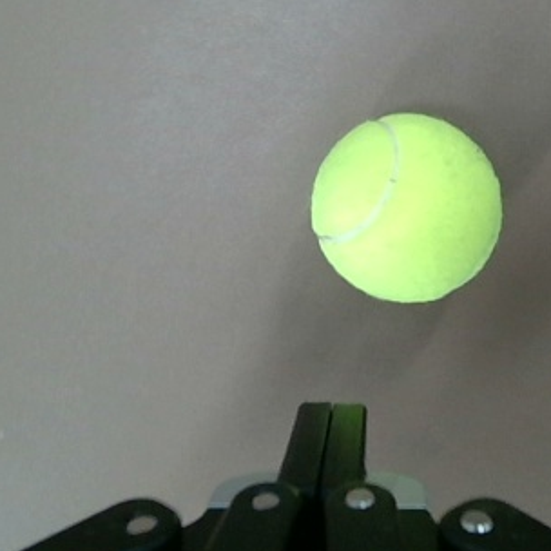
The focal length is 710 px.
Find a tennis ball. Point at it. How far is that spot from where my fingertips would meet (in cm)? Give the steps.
Where the fingertips would meet: at (331, 443), depth: about 16.4 cm
Tennis ball: at (408, 202), depth: about 22.0 cm
Ahead = object depth - fingertip depth = 22.0 - 16.4 = 5.6 cm
Right of the fingertips: about 2.1 cm
Down from the fingertips: about -5.5 cm
Total distance = sqrt(ahead^2 + right^2 + down^2) = sqrt(5.6^2 + 2.1^2 + (-5.5)^2) = 8.1 cm
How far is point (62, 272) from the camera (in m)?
0.272
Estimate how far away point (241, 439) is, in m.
0.277
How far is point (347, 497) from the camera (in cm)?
11.8
